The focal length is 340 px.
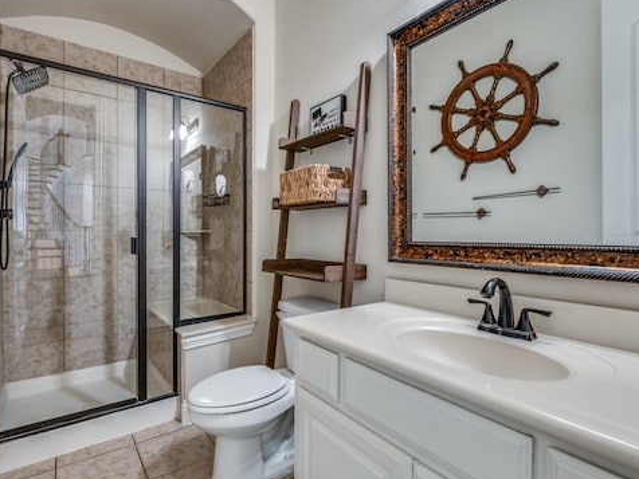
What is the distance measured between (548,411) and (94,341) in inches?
105

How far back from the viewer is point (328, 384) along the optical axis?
3.30 feet

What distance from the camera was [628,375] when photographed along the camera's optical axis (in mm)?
728

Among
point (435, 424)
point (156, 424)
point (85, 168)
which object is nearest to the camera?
point (435, 424)

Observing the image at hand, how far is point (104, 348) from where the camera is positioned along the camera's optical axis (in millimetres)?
2320

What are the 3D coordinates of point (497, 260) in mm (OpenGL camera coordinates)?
(584, -72, -1146)

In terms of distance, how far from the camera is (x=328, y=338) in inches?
38.3

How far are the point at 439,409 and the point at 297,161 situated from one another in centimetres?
162

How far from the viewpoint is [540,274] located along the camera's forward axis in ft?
3.39

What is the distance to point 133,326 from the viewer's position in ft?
6.89

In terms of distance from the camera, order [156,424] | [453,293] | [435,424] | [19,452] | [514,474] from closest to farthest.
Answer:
[514,474] < [435,424] < [453,293] < [19,452] < [156,424]

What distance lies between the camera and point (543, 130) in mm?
1049

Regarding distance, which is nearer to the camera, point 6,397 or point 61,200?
point 6,397

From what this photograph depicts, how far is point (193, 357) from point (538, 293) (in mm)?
1715

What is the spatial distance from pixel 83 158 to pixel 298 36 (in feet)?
5.26

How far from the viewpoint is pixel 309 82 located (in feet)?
6.44

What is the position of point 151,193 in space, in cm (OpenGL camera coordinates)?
(-100, 27, -201)

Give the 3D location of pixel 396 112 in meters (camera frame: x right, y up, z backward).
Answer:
(0.32, 0.53, -1.44)

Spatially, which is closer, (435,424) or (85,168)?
(435,424)

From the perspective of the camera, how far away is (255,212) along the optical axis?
7.36 feet

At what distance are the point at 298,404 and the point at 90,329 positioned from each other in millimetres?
1959

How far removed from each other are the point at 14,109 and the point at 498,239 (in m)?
2.49

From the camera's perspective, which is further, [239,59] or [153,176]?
[239,59]
